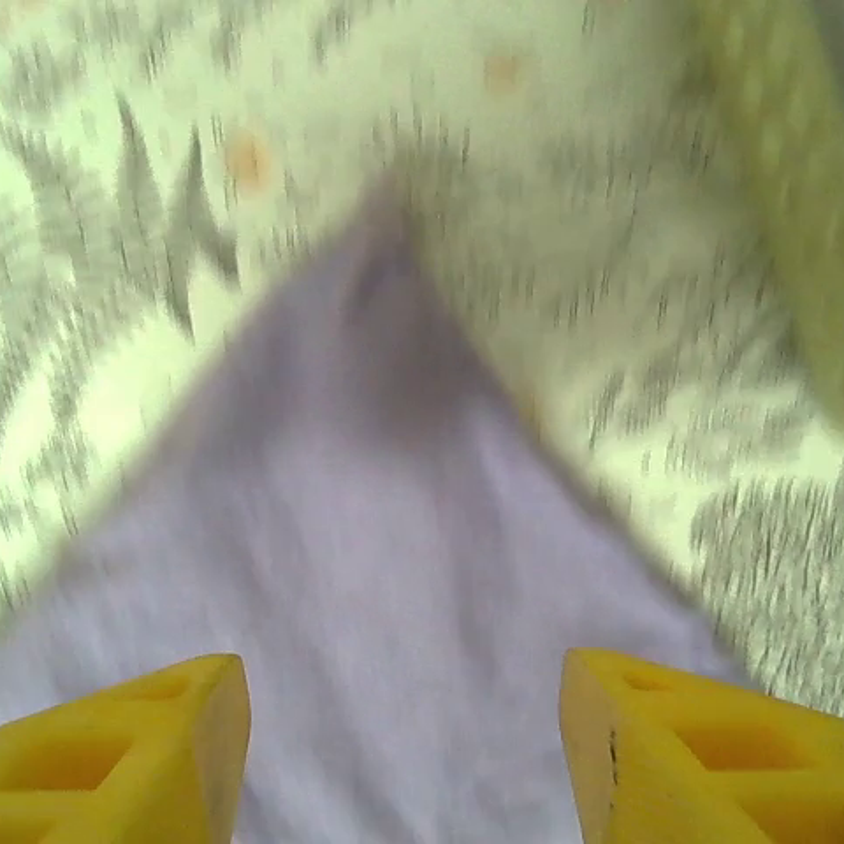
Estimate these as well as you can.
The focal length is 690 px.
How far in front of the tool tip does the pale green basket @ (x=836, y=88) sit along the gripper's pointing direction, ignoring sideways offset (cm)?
Only counting the approach direction, the pale green basket @ (x=836, y=88) is forward of the fingertip plane by 7.0 centimetres.

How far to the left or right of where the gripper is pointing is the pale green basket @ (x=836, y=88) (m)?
The lateral shift required before the jaws line up with the pale green basket @ (x=836, y=88) is 0.081 metres to the right.

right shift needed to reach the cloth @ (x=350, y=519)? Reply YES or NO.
NO.

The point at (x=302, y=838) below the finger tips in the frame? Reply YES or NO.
YES.

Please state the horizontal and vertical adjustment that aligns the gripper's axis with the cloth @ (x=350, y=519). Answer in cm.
The in-plane displacement from the gripper axis to the cloth @ (x=350, y=519) amounts to 1.3 centimetres to the left and 3.0 centimetres down.

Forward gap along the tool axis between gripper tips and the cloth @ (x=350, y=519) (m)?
Only counting the approach direction, the cloth @ (x=350, y=519) is forward of the fingertip plane by 0.087 metres.

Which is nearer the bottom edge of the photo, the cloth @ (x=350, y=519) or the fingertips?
The fingertips are nearer the bottom of the photo than the cloth @ (x=350, y=519).

